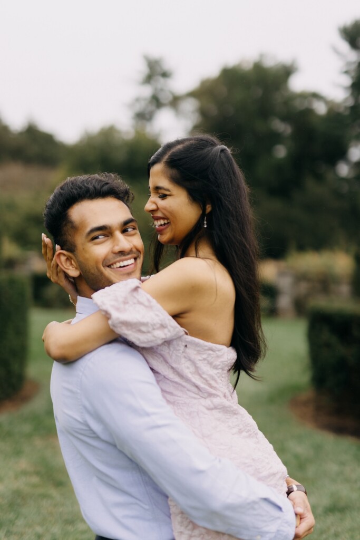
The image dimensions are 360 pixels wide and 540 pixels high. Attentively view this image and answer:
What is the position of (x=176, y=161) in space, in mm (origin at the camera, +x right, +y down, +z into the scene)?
(-12, -421, 2145)

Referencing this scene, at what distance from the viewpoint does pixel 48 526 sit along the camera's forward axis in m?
4.03

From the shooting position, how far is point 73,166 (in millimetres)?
27156

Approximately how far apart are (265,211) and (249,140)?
18.3 ft

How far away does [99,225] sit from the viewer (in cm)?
194

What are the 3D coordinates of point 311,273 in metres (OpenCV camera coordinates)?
(4.37, 0.13, 18.27)

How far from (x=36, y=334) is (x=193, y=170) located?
33.1 feet

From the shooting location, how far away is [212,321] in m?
1.79

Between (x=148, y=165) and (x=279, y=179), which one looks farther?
(x=279, y=179)

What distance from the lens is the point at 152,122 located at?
39.5 m

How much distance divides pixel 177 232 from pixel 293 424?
204 inches

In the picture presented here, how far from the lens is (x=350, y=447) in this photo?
19.4 ft

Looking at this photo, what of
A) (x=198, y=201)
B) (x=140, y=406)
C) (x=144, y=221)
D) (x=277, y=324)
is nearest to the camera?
(x=140, y=406)

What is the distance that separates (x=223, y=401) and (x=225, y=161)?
0.89 meters

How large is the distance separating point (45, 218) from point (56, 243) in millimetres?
128

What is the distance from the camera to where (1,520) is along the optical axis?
4.00 m

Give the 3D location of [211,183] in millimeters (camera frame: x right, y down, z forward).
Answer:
(116, -323, 2051)

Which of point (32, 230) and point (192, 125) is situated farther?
point (192, 125)

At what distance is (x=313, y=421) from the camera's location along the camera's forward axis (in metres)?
6.91

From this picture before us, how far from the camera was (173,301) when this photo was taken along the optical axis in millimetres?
1706

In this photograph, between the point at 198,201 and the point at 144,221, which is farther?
the point at 144,221

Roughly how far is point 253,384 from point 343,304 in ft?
7.34

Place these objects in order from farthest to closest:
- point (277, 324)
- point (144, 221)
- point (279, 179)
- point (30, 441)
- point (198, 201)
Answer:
1. point (279, 179)
2. point (144, 221)
3. point (277, 324)
4. point (30, 441)
5. point (198, 201)
